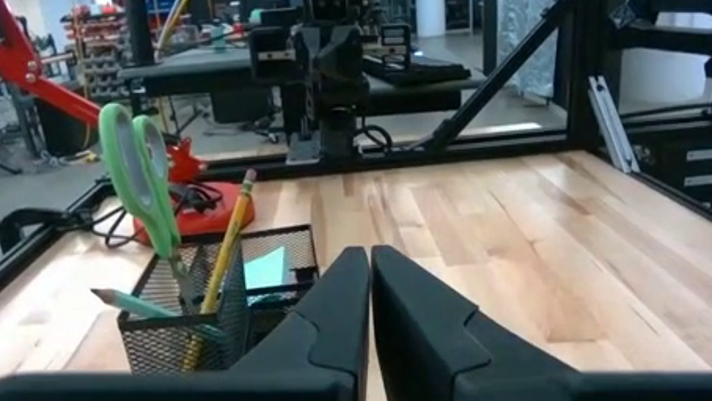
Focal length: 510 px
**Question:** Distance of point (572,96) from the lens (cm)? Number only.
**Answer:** 75.4

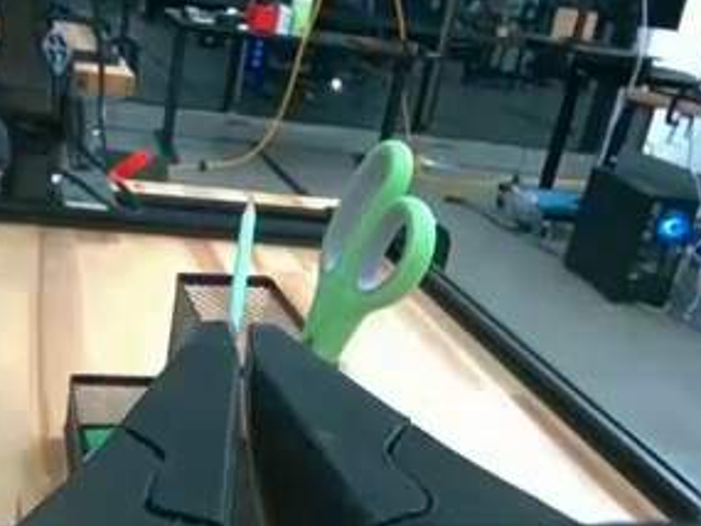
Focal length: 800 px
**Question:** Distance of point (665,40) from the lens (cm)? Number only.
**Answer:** 401.1

